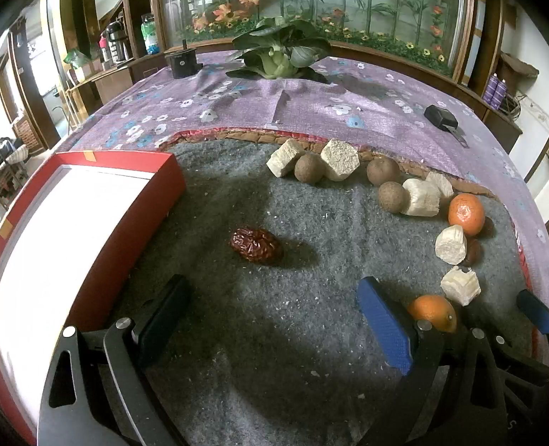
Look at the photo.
Query: I'd like to know the distance between the leafy green vegetable at [282, 54] and the black cup at [180, 63].
A: 11 cm
B: 24 cm
Result: B
Query: Estimate the camera's range to the lone red date at [257, 245].
A: 28 cm
B: 7 cm
C: 11 cm
D: 18 cm
Result: C
Query: Tell me how far into the scene the leafy green vegetable at [282, 54] sits, measured from the camera.
A: 66 cm
B: 26 cm
C: 16 cm
D: 41 cm
Result: B
Query: Estimate the camera's range to the black cup at [180, 63].
A: 24 cm
B: 34 cm
C: 47 cm
D: 66 cm
Result: B
Query: distance camera the spot at [429, 88]
A: 38 cm
B: 69 cm
C: 21 cm
Result: A
